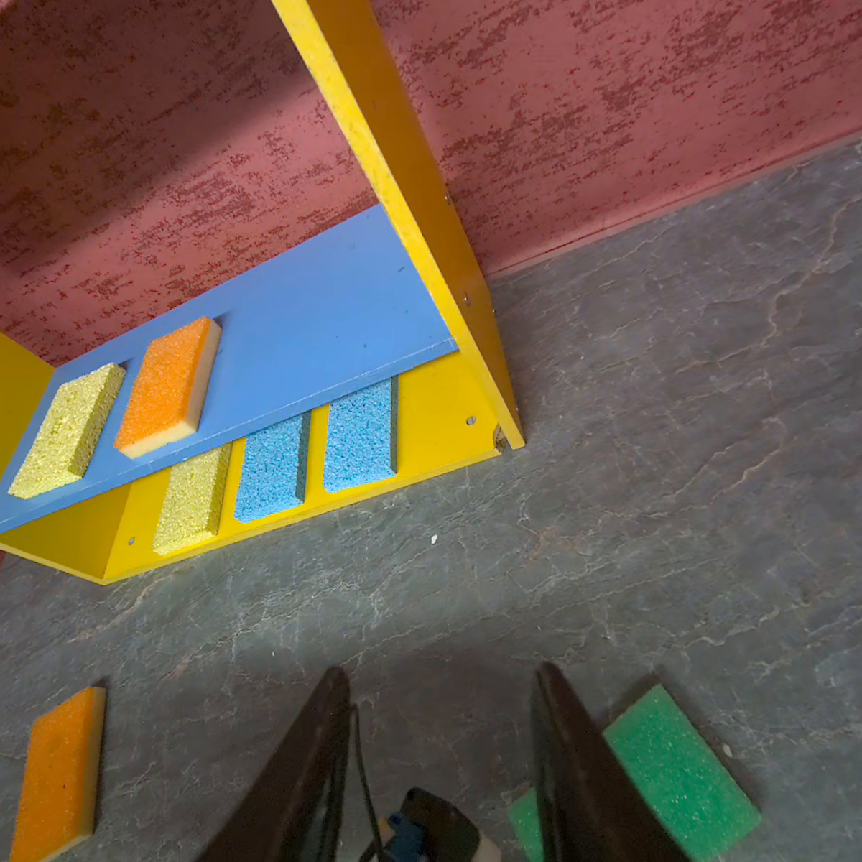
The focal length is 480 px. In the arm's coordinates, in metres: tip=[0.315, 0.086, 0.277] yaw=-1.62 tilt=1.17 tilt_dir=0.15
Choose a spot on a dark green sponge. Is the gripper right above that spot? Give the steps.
Dark green sponge: pixel (706, 812)
Spot straight below the gripper: (624, 782)
Error right in the image ≈ 0.041 m
Error up in the image ≈ -0.013 m
Image right, in the arm's axes = (cos(yaw), sin(yaw)) = (cos(-1.62), sin(-1.62)) = (-0.049, -0.999)
Image up, in the arm's axes = (-sin(yaw), cos(yaw)) = (0.999, -0.049)
Move = error right × image right + error up × image up = 0.041 × (-0.049, -0.999) + (-0.013) × (0.999, -0.049) = (-0.015, -0.040) m
Goal = tip + move = (0.315, 0.086) + (-0.015, -0.040) = (0.300, 0.046) m
Length of the move = √((-0.015)² + (-0.040)²) = 0.043 m
Lined up (within 0.02 m)? 0.043 ≥ 0.02, so no
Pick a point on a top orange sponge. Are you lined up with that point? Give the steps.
Top orange sponge: pixel (160, 414)
Spot straight below the gripper: (624, 782)
Error right in the image ≈ -0.281 m
Error up in the image ≈ 0.222 m
Image right, in the arm's axes = (cos(yaw), sin(yaw)) = (cos(-1.62), sin(-1.62)) = (-0.049, -0.999)
Image up, in the arm's axes = (-sin(yaw), cos(yaw)) = (0.999, -0.049)
Move = error right × image right + error up × image up = -0.281 × (-0.049, -0.999) + 0.222 × (0.999, -0.049) = (0.236, 0.270) m
Goal = tip + move = (0.315, 0.086) + (0.236, 0.270) = (0.551, 0.356) m
Length of the move = √(0.236² + 0.270²) = 0.359 m
Lined up (within 0.02 m)? 0.359 ≥ 0.02, so no
